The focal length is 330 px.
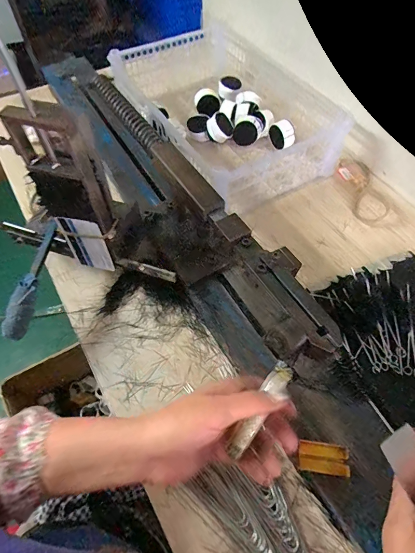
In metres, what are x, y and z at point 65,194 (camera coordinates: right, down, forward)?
(-0.156, -0.090, 0.362)

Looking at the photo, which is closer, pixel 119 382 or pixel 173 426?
pixel 173 426

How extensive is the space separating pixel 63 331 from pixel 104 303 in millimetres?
916

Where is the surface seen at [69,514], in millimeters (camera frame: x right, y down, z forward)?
(-169, 292, 404)

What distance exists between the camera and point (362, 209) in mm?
573

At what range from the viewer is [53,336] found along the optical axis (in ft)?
4.182

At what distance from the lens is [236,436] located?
11.36 inches

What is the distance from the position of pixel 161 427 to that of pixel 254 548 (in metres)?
0.176

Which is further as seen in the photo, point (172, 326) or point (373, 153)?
point (373, 153)

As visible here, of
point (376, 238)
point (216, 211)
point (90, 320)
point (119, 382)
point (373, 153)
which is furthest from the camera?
point (373, 153)

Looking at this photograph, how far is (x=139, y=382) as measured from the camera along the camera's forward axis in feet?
1.411

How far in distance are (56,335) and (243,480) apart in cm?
111.6

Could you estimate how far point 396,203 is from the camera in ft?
1.931

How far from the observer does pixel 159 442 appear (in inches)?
10.24

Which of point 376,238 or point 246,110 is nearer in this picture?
point 376,238

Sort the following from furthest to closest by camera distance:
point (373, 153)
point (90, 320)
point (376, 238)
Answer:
point (373, 153) > point (376, 238) > point (90, 320)

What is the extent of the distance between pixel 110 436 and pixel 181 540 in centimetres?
17.1

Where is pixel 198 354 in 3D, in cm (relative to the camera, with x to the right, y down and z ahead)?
(-1.2, 10.6, 44.9)

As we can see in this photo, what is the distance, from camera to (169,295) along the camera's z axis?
487mm

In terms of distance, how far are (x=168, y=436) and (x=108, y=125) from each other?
0.529 metres

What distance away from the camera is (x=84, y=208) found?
15.23 inches

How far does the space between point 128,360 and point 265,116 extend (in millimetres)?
507

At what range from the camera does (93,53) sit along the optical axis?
1.926m
